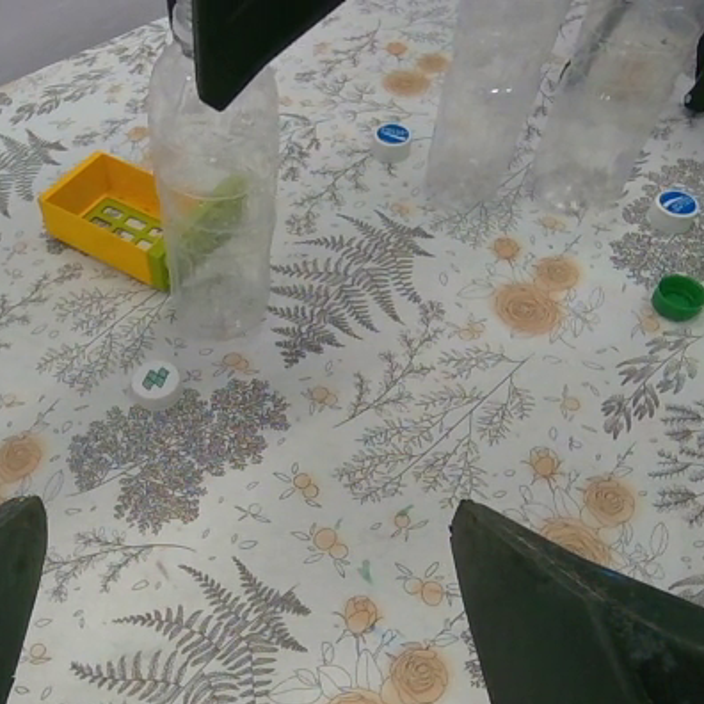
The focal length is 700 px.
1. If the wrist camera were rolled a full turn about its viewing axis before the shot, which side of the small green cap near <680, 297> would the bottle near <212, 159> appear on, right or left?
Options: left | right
left
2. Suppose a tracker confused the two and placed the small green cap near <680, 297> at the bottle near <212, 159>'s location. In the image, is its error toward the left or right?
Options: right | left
left
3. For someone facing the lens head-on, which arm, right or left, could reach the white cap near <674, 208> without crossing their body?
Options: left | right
left
